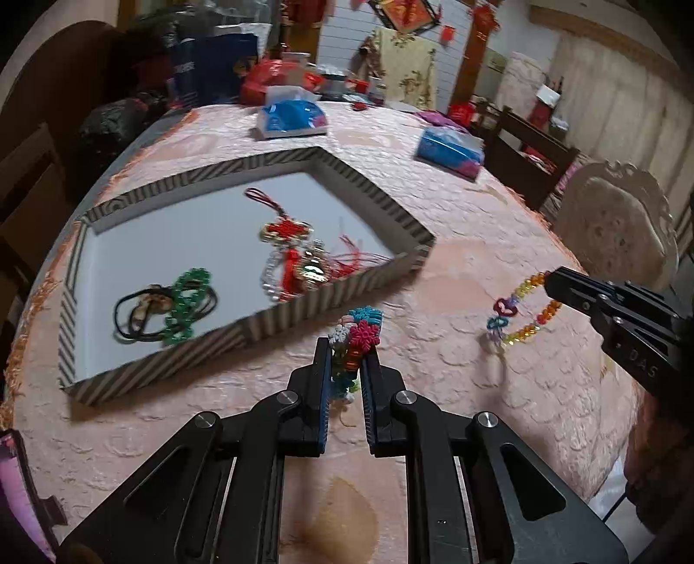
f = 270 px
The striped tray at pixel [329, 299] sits 19 centimetres from the camera.
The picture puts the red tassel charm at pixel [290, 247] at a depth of 24 centimetres.
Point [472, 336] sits 21 centimetres from the camera.
